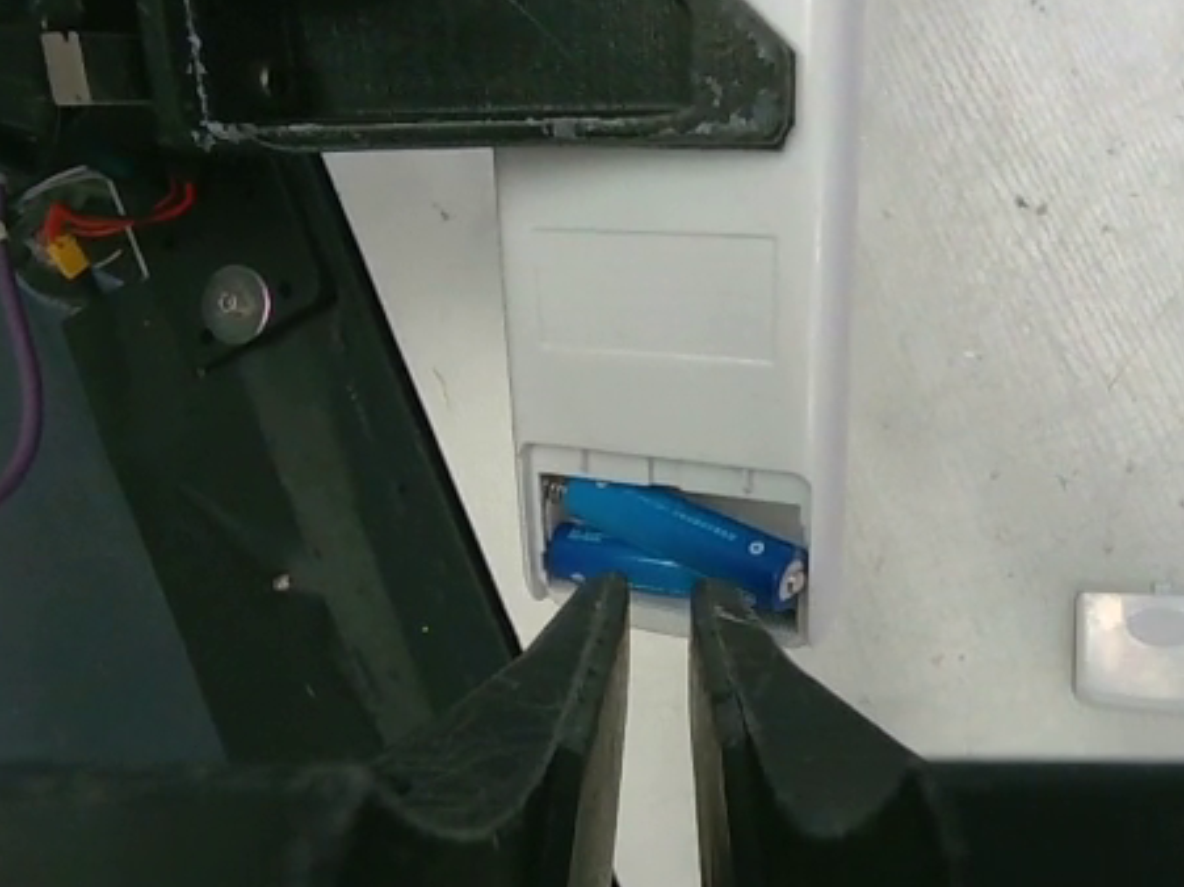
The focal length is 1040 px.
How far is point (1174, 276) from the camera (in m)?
0.302
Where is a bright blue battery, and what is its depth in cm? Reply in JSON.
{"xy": [660, 523], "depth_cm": 16.2}
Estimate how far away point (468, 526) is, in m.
0.375
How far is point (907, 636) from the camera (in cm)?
32.9
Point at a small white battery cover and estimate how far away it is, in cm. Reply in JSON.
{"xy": [1172, 654], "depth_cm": 30.6}
